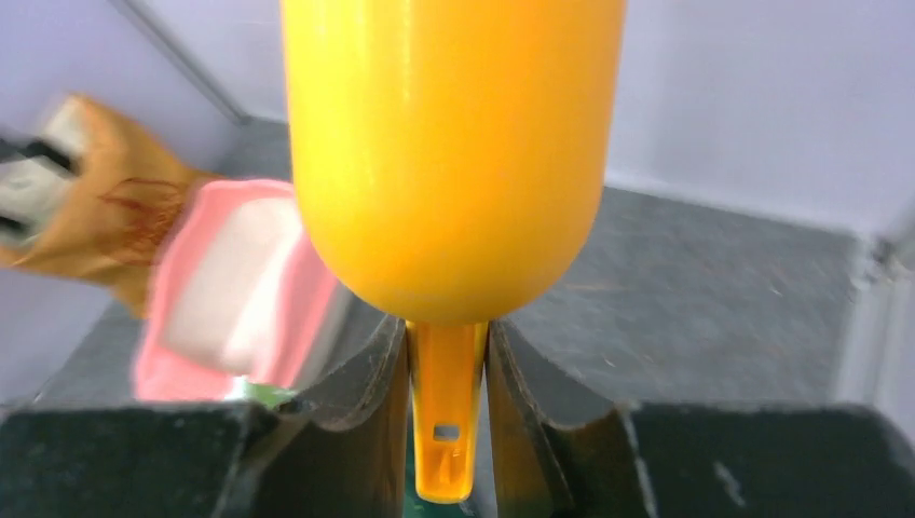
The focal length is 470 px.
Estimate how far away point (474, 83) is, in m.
0.073
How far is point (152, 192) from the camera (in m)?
0.766
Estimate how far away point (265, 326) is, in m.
0.739
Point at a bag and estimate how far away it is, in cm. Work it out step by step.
Location: (90, 213)
Edges: (53, 275), (132, 119)
Span in pixels = √((132 - 53)² + (275 - 119)²) = 175 px
Real span ≈ 28.1 cm
Distance = focal length · real span / span in pixels = 470 · 28.1 / 175 = 75.5 cm
